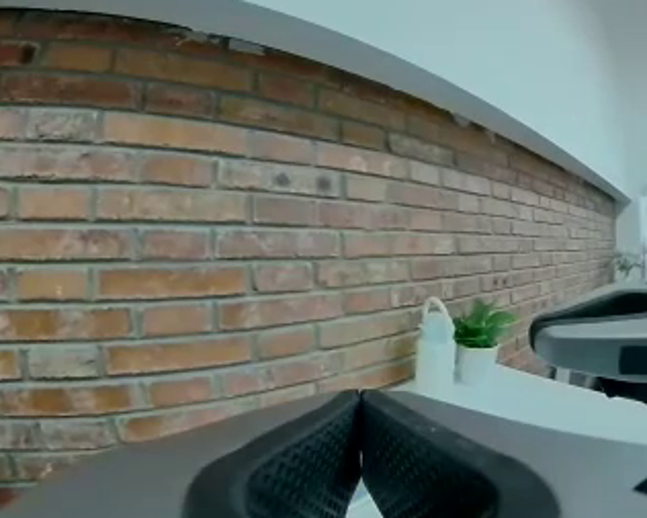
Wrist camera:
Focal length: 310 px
Prompt: Identify whichever of point x=543, y=256 and point x=455, y=385 lies farther from the camera.
Response: Point x=543, y=256.

Prompt: So how far away from us is point x=445, y=25 in this picture?
Response: About 0.585 metres.

Prompt: 2.4 metres — is point x=582, y=203 closer than that to the camera? Reply YES or NO.
Response: YES.

